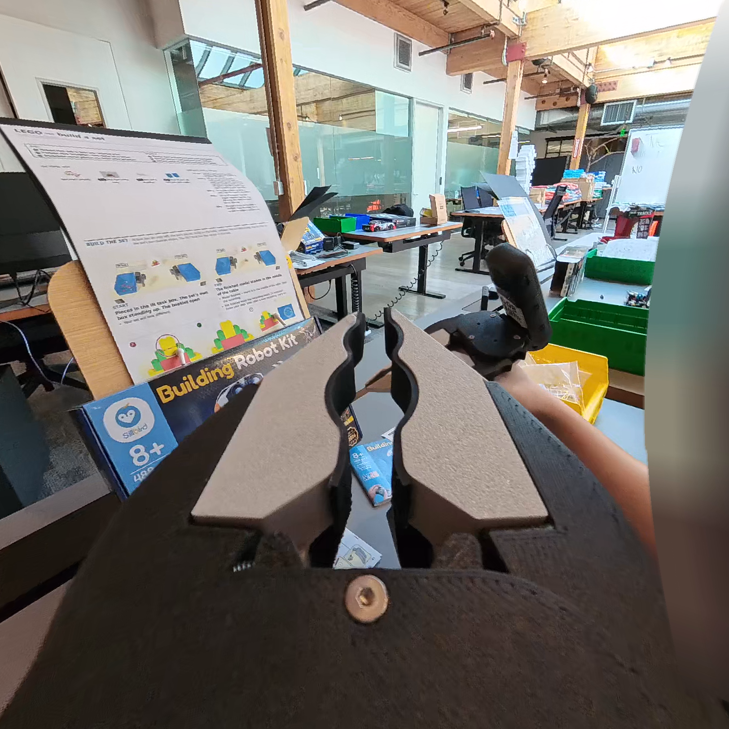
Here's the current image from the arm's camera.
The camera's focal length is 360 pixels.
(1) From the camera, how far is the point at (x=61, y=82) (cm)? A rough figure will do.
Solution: In camera coordinates, the point at (x=61, y=82) has a depth of 322 cm.
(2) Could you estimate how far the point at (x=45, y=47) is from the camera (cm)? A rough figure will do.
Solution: The depth of the point at (x=45, y=47) is 308 cm.
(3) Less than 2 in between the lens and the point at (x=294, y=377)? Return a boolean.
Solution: false
